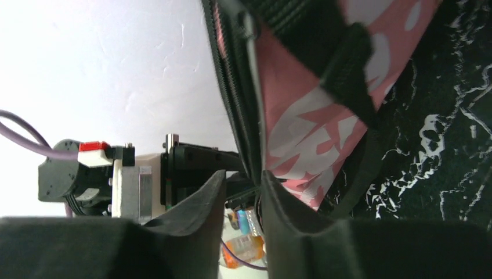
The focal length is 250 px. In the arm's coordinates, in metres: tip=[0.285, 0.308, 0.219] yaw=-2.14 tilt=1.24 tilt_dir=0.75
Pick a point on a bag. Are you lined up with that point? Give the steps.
Bag: pixel (311, 55)
Going straight down, the gripper lands at: (475, 118)
Error right in the picture ≈ 0.037 m (measured parallel to the ground, though from here the point appears left of the landing spot)
Error up in the picture ≈ 0.079 m
Picture right, in the arm's axes = (cos(yaw), sin(yaw)) = (cos(-2.14), sin(-2.14)) = (-0.539, -0.842)
Picture up, in the arm's axes = (-sin(yaw), cos(yaw)) = (0.842, -0.539)
Move = error right × picture right + error up × picture up = 0.037 × (-0.539, -0.842) + 0.079 × (0.842, -0.539) = (0.047, -0.074) m
New position = tip + move = (0.285, 0.308) + (0.047, -0.074) = (0.332, 0.234) m
Distance to move = √(0.047² + (-0.074)²) = 0.088 m
Lined up (within 0.02 m)? 0.088 ≥ 0.02, so no
